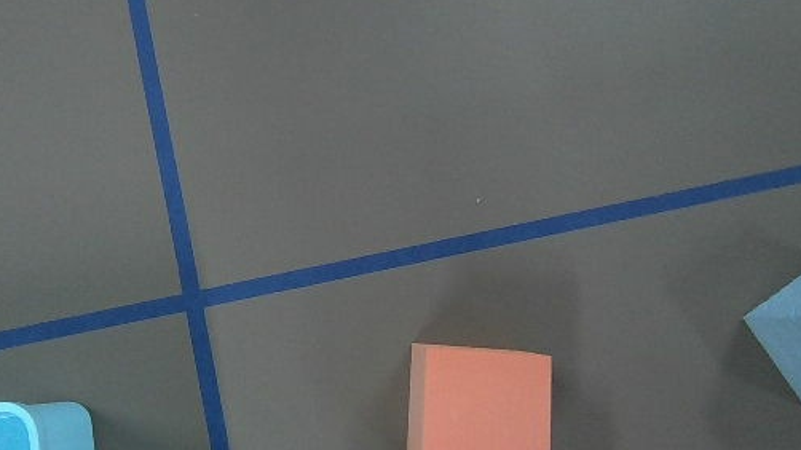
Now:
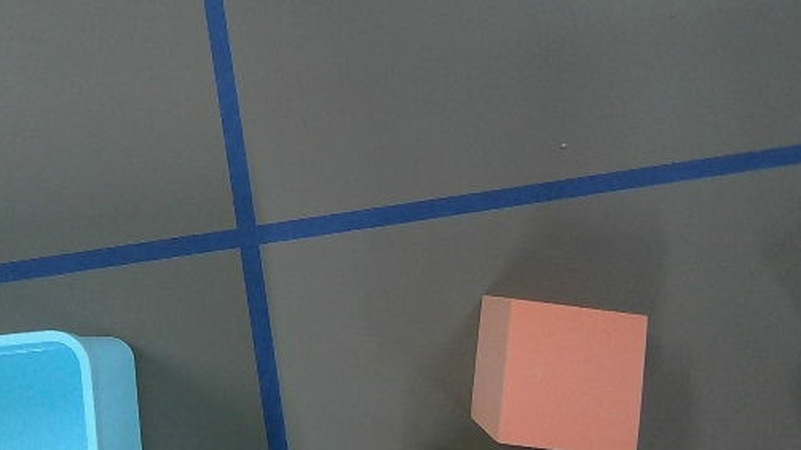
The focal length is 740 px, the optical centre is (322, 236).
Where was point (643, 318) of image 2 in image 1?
[547, 357]
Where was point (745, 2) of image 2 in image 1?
[635, 62]
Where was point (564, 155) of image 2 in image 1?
[479, 210]
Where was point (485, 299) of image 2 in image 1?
[413, 346]
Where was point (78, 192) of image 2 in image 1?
[35, 268]
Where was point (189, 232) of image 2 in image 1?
[138, 299]
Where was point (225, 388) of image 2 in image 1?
[178, 444]
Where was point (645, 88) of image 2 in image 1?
[549, 145]
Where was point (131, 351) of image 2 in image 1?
[88, 414]
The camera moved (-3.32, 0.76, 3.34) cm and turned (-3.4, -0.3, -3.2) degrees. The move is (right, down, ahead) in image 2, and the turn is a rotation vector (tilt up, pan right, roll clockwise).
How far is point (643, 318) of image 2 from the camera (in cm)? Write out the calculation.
Same point in image 1: (547, 357)
Lens distortion: small
With the camera's turn undone = (547, 357) rotated by (3.4, 0.3, 3.2) degrees = (543, 325)
Parallax in x = 543 - 643 = -100 px
Pixels from centre = 543 - 322 = 221 px
Depth = (focal length × move right - pixels from centre × move ahead) / parallax = (740 × (-3.32) - 221 × 3.34) / (-100) = (-2456.8 - 738.14) / (-100) = -3194.94 / (-100) = 31.9 cm
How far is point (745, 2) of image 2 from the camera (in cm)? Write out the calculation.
Same point in image 1: (635, 62)
Lens distortion: small
With the camera's turn undone = (635, 62) rotated by (3.4, 0.3, 3.2) degrees = (655, 33)
Parallax in x = 655 - 745 = -90 px
Pixels from centre = 655 - 322 = 333 px
Depth = (focal length × move right - pixels from centre × move ahead) / parallax = (740 × (-3.32) - 333 × 3.34) / (-90) = (-2456.8 - 1112.22) / (-90) = -3569.02 / (-90) = 39.7 cm
